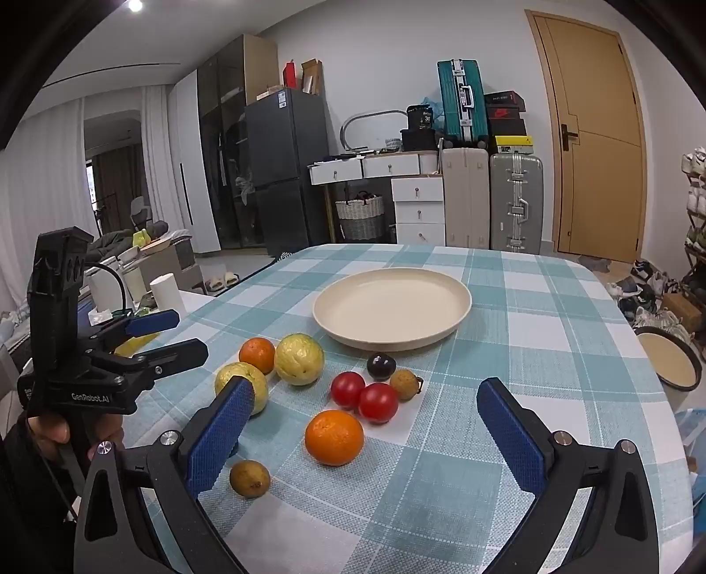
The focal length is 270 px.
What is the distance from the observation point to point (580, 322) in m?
0.270

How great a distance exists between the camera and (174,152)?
227.7cm

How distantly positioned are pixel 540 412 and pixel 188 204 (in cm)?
354.2

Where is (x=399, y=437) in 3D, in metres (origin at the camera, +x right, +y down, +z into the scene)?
(0.024, 0.098, 0.184)

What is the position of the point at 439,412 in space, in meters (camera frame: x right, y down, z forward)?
(0.059, 0.086, 0.200)

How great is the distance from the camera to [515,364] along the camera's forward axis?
23.2 cm

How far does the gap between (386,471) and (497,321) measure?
22.3 centimetres

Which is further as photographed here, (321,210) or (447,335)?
(321,210)

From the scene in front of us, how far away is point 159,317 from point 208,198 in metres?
2.906

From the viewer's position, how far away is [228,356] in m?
0.296

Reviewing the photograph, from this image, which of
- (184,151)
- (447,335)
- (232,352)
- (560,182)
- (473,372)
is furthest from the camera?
(184,151)

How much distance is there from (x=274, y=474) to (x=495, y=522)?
0.503 feet

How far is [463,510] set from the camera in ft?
0.405

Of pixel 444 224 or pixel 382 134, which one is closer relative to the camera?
pixel 444 224

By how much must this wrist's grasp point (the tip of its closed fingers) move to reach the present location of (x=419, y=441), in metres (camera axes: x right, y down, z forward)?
(0.038, 0.063, 0.049)

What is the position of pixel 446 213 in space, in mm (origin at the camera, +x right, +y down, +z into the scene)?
(512, -585, 1609)

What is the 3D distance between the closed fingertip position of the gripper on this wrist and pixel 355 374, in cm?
9.1

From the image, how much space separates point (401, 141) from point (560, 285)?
1763 mm

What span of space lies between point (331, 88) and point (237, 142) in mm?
982

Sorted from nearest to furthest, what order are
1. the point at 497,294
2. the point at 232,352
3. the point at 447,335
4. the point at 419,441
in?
the point at 419,441 → the point at 447,335 → the point at 232,352 → the point at 497,294

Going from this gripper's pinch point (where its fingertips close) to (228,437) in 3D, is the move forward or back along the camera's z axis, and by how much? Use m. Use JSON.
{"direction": "back", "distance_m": 0.052}

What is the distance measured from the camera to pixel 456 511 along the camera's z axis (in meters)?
0.124

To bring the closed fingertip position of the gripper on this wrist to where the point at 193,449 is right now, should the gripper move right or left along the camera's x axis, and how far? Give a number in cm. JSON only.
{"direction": "left", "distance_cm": 5.0}

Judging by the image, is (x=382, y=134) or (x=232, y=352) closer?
(x=232, y=352)

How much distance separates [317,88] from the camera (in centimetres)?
179.6

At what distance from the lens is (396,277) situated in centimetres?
41.1

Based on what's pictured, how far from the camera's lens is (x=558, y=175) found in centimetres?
148.9
